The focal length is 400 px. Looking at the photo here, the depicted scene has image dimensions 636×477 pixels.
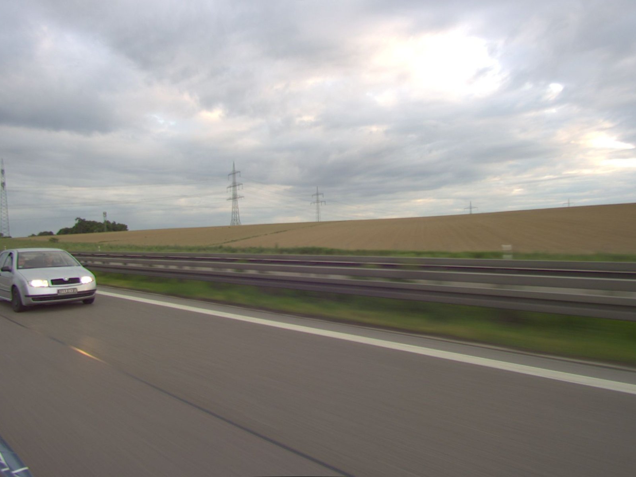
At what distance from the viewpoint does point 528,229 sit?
2419 inches

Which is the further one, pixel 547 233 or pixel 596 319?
pixel 547 233

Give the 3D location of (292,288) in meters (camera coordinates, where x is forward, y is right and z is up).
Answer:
(9.26, -0.61, -1.14)

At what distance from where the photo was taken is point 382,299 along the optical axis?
843 centimetres

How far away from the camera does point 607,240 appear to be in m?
42.6

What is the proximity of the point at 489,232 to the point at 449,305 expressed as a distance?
59.4 metres

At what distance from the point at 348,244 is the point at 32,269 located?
52422 mm

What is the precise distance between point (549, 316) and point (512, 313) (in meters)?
0.55

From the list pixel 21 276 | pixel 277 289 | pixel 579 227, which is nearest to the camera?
pixel 277 289

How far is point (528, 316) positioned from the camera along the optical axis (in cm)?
658

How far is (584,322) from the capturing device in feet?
20.5

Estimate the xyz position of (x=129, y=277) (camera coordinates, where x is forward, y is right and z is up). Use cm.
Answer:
(1508, -729, -148)

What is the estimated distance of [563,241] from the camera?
44245 mm

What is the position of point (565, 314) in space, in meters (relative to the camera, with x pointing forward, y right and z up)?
(6.35, 3.86, -1.16)

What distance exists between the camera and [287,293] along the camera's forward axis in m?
9.69

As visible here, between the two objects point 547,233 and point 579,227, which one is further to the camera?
point 579,227

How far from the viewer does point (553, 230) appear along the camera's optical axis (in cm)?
5650

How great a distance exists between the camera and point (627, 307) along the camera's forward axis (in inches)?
218

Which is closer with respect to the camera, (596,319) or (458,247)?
(596,319)

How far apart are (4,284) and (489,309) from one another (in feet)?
40.5

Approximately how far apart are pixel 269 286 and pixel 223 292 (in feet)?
5.41

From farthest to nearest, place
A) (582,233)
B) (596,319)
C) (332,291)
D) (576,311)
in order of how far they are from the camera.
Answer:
(582,233) > (332,291) > (596,319) > (576,311)

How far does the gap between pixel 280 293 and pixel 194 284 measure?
380cm
